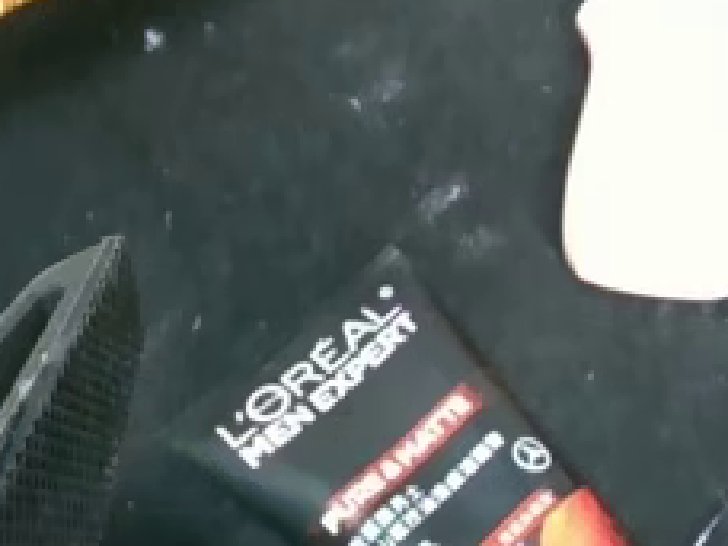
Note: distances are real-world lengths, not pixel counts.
Prompt: Judging from the image, how far is the spot at pixel (432, 531) from the spot at pixel (145, 202)? No need to be exact.
Response: 112 millimeters.

Prompt: How far do you reckon the spot at pixel (525, 158) is from the spot at pixel (244, 4)? No need to be exact.
Response: 89 millimeters.

Prompt: The spot at pixel (244, 4) — depth? No need to be exact.
Response: 291 millimeters.

Prompt: What is the Euclidean distance between the spot at pixel (592, 71) and the spot at pixel (656, 193)? No need to be exact.
Response: 43 millimeters.

